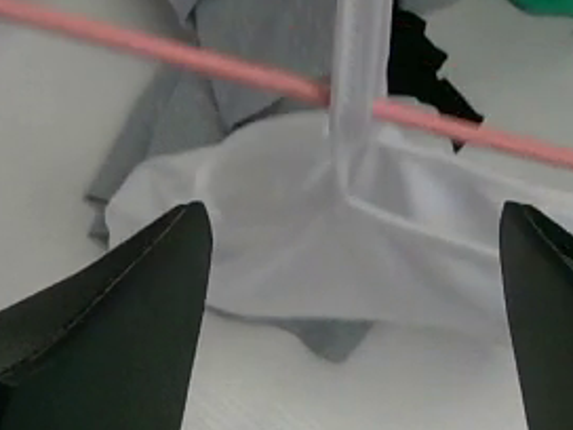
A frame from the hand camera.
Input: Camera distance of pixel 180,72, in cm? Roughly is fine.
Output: Approx. 51 centimeters.
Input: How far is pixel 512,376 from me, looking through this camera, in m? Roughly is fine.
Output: Approx. 0.49 meters.
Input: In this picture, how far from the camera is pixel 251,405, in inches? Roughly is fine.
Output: Approx. 19 inches.
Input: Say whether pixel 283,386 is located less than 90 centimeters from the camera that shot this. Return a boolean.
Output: True
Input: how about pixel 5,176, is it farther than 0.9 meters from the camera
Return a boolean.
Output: False
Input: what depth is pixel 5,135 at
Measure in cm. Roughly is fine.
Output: Approx. 50 centimeters.
